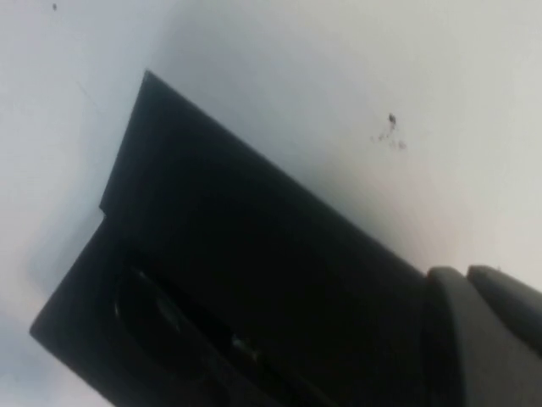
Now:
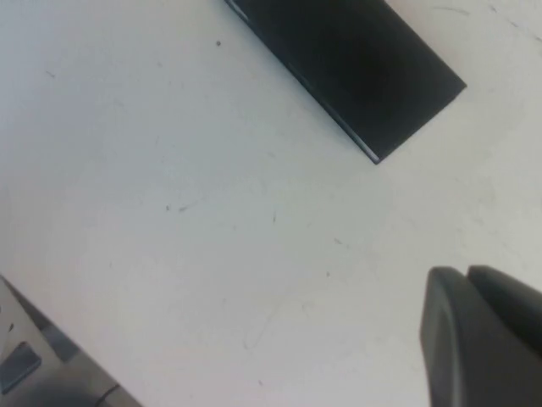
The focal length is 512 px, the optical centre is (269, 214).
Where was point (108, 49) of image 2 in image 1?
out of view
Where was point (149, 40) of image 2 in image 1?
out of view
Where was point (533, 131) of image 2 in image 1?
out of view
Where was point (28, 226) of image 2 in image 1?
out of view
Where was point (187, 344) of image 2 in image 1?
out of view
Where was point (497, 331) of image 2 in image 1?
on the gripper
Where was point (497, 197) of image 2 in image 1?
out of view
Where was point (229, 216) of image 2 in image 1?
out of view
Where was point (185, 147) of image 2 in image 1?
out of view
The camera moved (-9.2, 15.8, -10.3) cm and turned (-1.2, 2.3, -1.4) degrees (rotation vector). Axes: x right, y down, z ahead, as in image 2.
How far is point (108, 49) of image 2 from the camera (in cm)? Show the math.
Match in image 1: out of view, so can't triangulate
Depth ≈ 35.0 cm
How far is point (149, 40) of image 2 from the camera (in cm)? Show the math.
Match in image 1: out of view, so can't triangulate
Depth ≈ 34.5 cm
